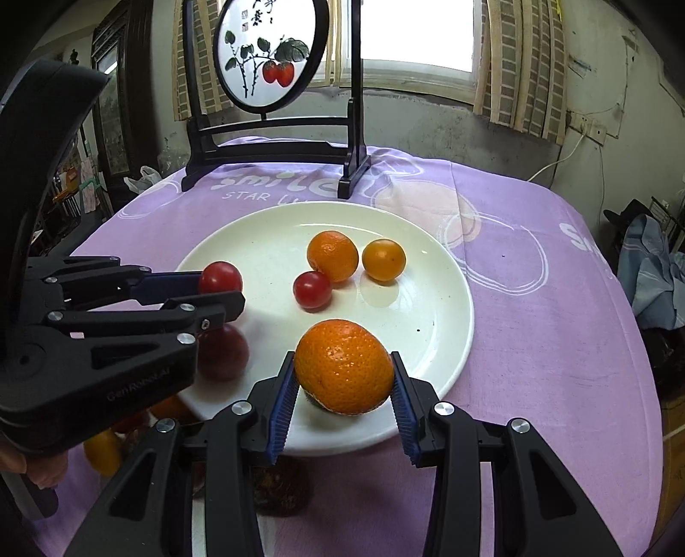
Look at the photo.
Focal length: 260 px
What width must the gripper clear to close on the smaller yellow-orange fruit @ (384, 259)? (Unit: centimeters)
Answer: Approx. 3.9 centimeters
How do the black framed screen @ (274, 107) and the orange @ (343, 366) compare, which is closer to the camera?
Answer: The orange
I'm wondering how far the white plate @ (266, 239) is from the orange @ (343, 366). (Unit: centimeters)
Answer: Approx. 21.9 centimeters
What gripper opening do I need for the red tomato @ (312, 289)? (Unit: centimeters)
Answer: Approx. 3.1 centimeters
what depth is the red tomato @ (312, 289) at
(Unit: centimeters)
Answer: Approx. 20.3 centimeters
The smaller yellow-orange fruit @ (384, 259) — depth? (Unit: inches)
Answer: Approx. 8.7 inches
